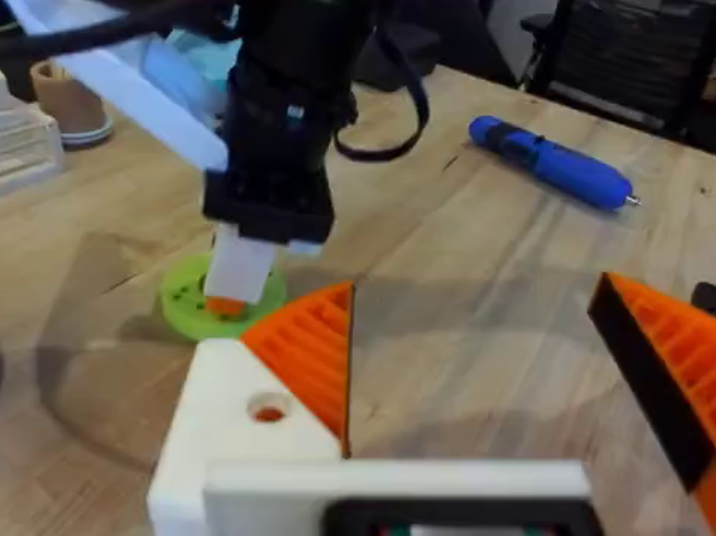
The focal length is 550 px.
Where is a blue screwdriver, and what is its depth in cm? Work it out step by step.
Location: (562, 167)
Edge pixels: (473, 122), (639, 204)
Size in pixels = sqrt((639 - 473)^2 + (204 - 122)^2) = 185 px
Real size: about 21.5 cm
Distance = focal length * real size / size in pixels = 550 * 21.5 / 185 = 63.9 cm
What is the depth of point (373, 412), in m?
0.35
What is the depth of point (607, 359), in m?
0.42
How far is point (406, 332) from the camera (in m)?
0.41
